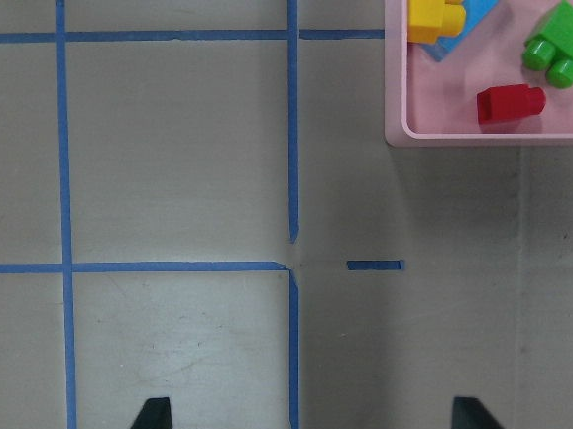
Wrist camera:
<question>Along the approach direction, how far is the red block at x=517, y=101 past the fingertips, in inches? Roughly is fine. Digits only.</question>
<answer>12</answer>
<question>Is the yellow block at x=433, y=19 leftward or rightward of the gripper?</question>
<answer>right</answer>
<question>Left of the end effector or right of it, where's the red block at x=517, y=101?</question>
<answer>right</answer>
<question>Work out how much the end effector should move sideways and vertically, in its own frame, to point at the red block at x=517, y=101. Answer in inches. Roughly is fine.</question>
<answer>8 to the right, 6 up</answer>
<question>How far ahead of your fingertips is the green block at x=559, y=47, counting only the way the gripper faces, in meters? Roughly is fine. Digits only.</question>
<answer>0.30</answer>
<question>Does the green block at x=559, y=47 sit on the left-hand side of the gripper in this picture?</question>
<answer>nope</answer>
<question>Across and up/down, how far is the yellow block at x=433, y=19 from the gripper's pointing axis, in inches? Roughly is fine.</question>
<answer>5 to the right, 9 up</answer>
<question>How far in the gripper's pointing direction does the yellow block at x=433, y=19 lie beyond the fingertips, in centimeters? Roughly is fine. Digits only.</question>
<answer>28</answer>
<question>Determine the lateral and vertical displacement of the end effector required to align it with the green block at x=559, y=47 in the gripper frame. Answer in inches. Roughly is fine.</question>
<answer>10 to the right, 8 up</answer>
